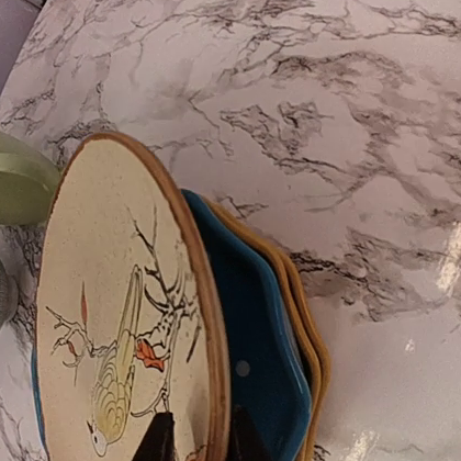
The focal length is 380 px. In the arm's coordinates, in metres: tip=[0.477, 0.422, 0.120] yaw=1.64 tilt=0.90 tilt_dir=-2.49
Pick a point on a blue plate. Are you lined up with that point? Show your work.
Blue plate: pixel (268, 381)
Spot straight below the gripper: (193, 427)
Error right in the picture ≈ 0.006 m
Error up in the picture ≈ 0.009 m
Picture right, in the arm's axes = (cos(yaw), sin(yaw)) = (cos(1.64), sin(1.64)) = (-0.069, 0.998)
Picture up, in the arm's axes = (-sin(yaw), cos(yaw)) = (-0.998, -0.069)
Move = error right × picture right + error up × picture up = 0.006 × (-0.069, 0.998) + 0.009 × (-0.998, -0.069) = (-0.009, 0.005) m
Target = tip + move = (0.477, 0.422) + (-0.009, 0.005) = (0.468, 0.427) m
Length of the move = √((-0.009)² + 0.005²) = 0.010 m
Lined up (within 0.02 m)? 0.010 < 0.02, so yes
